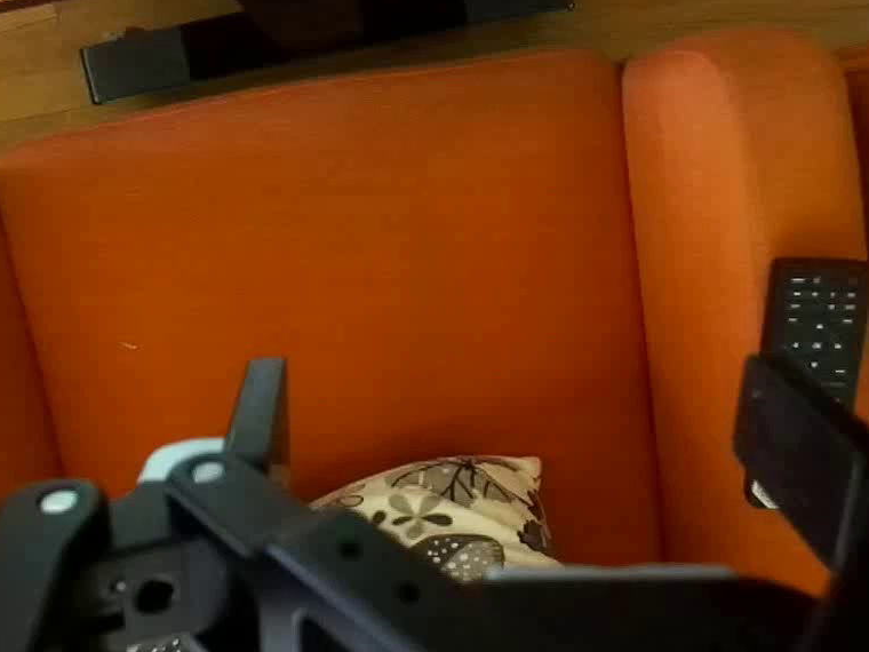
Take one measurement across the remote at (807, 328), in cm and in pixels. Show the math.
Actual size ≈ 5.9 cm
Endpoints: (765, 322), (864, 336)
Size in the image = √((864 − 765)² + (336 − 322)²) = 100 px
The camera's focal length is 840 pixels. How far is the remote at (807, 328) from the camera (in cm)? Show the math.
Depth = focal length × actual size / size in the image = 840 × 5.9 / 100 = 49.6 cm
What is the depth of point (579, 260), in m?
0.735
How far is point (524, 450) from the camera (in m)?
0.771
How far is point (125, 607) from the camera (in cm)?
11.1
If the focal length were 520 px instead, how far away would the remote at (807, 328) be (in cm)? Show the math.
Depth = focal length × actual size / size in the image = 520 × 5.9 / 100 = 30.7 cm
